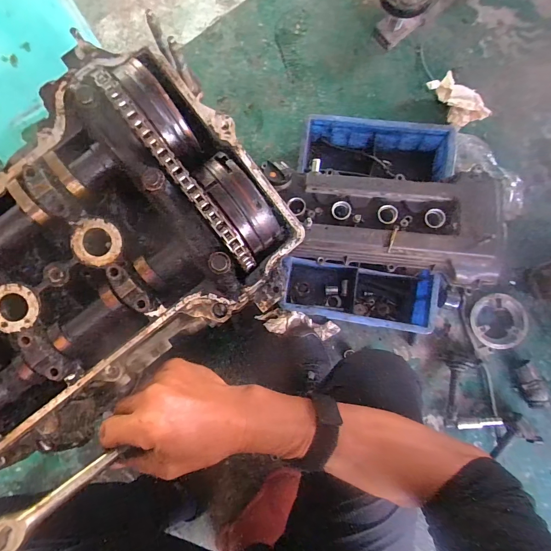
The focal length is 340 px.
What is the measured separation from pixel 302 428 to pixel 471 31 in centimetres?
101.1

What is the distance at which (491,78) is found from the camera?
886 millimetres

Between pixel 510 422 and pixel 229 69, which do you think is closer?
pixel 510 422

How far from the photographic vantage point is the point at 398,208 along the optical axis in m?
0.68

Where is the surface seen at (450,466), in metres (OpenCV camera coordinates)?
(0.154, 0.169, 0.296)

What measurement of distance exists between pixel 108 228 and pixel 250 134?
0.76m

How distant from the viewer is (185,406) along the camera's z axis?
26.7cm

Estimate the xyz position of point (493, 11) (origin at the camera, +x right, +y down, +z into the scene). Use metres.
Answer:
(0.546, -0.659, 0.908)

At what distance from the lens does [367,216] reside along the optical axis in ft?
2.19

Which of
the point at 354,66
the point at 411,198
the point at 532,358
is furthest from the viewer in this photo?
the point at 354,66

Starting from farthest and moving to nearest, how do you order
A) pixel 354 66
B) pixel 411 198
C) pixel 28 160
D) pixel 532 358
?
1. pixel 354 66
2. pixel 532 358
3. pixel 411 198
4. pixel 28 160

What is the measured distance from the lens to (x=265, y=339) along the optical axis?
0.76 m

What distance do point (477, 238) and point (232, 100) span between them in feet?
2.39

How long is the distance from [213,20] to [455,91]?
658mm

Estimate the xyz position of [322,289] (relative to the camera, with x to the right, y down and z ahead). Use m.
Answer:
(0.106, 0.036, 0.785)

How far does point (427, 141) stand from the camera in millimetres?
740

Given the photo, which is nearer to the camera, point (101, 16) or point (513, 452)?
point (513, 452)

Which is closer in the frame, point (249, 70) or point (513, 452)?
point (513, 452)

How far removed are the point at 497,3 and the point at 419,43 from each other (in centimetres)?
23.0

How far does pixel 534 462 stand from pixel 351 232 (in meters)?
0.64

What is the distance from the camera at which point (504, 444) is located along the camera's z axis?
0.73m

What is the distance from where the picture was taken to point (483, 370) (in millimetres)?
741

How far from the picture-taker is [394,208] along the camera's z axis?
0.65 m
